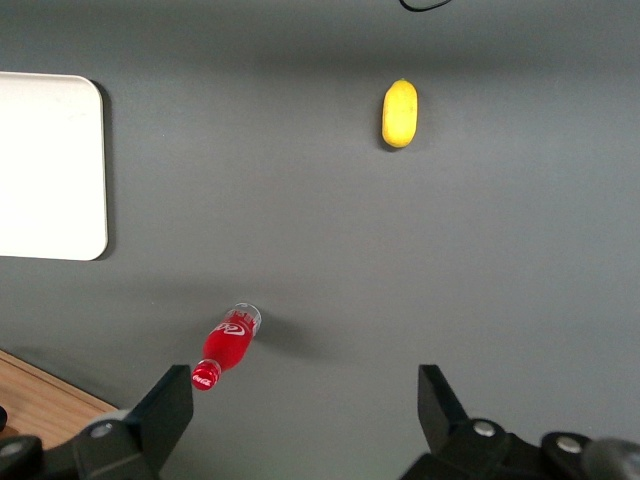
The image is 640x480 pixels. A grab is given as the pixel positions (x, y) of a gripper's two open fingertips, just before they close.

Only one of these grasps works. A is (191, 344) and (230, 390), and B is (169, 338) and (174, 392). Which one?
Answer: A

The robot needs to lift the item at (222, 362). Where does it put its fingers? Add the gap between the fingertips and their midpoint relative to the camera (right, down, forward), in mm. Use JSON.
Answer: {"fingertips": [[200, 352], [228, 375]], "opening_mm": 43, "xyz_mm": [-129, 145, 449]}

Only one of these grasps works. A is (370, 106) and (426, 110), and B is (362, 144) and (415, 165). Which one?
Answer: A

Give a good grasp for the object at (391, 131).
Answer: [[375, 112], [421, 116]]

